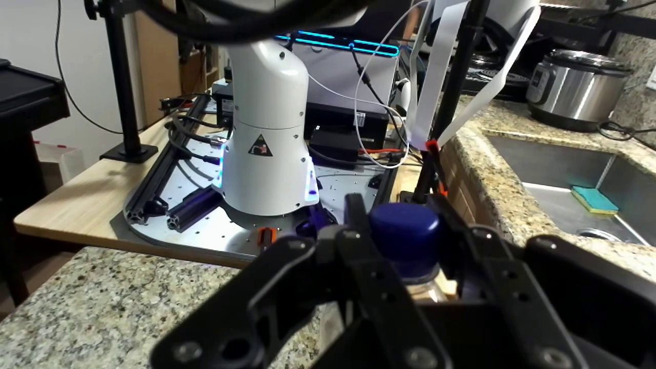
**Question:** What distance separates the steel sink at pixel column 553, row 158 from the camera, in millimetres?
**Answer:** 1123 millimetres

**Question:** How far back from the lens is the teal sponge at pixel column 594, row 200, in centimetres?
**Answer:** 109.3 centimetres

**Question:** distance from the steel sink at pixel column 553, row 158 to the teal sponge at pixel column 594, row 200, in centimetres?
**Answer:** 16.2 centimetres

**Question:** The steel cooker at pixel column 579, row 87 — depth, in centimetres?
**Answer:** 111.6 centimetres

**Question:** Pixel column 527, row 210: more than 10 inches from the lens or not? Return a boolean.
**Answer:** True

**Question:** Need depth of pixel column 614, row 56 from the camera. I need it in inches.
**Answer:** 48.8 inches

